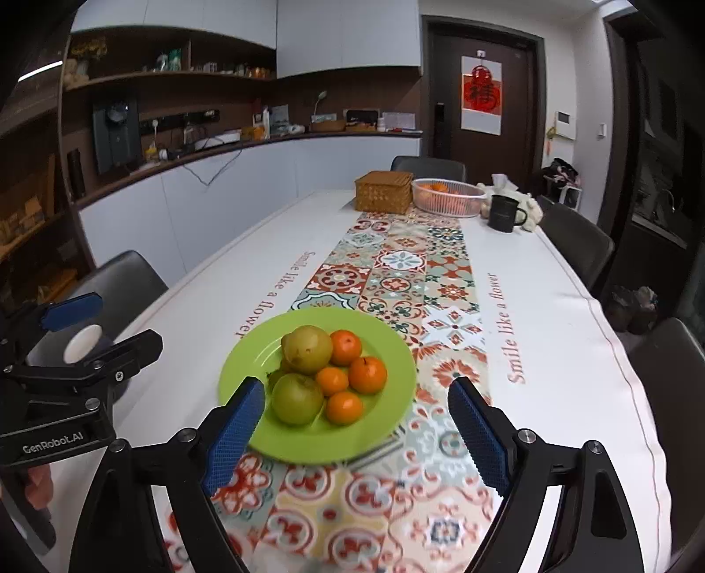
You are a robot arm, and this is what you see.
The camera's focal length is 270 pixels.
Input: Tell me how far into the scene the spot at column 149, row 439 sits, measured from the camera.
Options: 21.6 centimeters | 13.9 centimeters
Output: 21.6 centimeters
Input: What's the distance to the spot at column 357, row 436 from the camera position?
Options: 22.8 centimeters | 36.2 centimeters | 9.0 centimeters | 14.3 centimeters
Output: 22.8 centimeters
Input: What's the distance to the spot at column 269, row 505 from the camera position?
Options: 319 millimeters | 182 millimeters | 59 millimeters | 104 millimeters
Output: 182 millimeters
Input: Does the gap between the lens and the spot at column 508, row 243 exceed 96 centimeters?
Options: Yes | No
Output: No
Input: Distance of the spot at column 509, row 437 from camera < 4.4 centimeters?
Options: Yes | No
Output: No
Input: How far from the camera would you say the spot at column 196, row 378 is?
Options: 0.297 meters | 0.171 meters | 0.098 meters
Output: 0.297 meters
